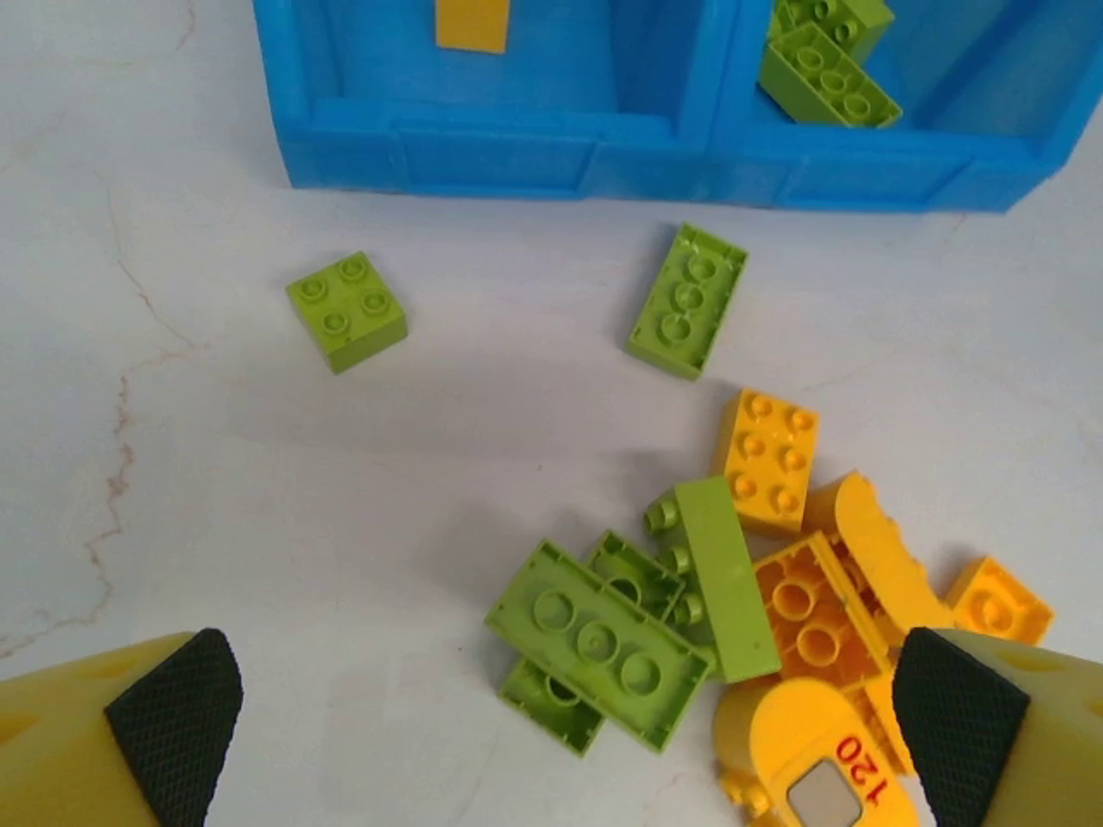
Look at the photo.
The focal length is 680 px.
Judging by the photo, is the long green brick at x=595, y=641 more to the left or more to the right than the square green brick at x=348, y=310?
Right
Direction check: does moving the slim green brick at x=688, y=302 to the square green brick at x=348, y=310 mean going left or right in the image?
Left
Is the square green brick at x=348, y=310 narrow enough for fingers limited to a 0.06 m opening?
Yes
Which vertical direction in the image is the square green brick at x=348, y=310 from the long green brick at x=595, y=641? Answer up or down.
Up
